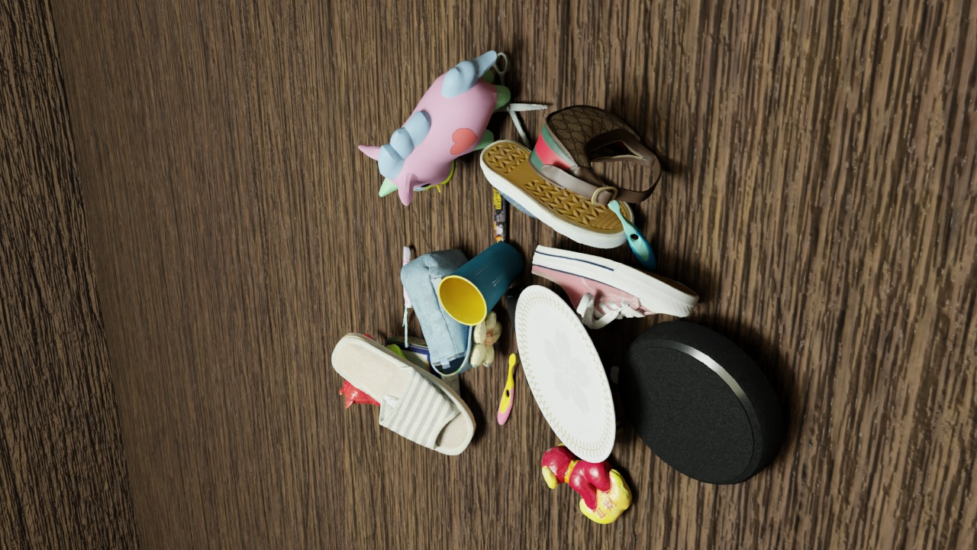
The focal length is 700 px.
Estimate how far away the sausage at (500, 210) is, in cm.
100.7
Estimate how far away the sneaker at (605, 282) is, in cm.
86.6
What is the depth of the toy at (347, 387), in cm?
127.2
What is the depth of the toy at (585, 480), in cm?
97.5
